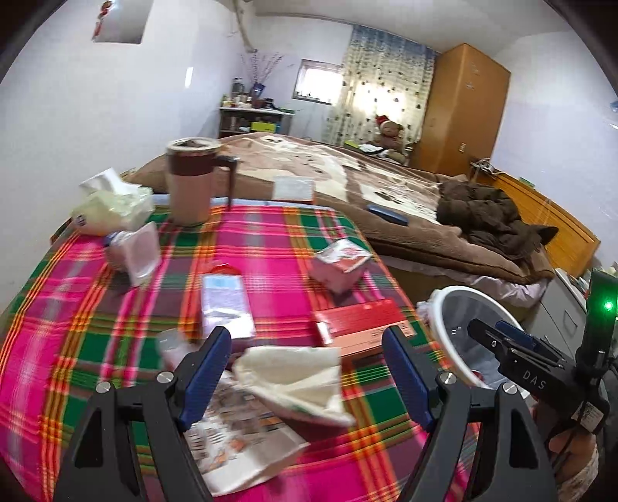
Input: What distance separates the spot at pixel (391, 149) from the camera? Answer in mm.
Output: 2216 mm
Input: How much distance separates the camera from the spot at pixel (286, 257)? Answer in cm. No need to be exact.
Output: 34 cm
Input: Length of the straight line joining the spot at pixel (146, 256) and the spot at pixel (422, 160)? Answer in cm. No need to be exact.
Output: 248 cm
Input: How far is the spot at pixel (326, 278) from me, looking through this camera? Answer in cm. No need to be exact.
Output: 29 cm
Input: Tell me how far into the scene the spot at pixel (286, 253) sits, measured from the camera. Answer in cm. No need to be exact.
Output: 34 cm
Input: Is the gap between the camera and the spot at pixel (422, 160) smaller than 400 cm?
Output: yes
